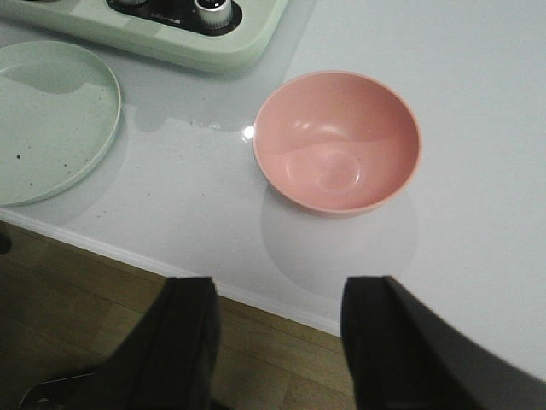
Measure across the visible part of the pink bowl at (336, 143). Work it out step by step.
Real size ≈ 13.1 cm
Opposite edges: (253, 143), (421, 143)
Apparent size = 421 − 253 = 168 px
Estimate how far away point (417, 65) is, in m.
0.44
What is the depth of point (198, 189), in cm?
38.1
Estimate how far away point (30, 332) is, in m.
1.09
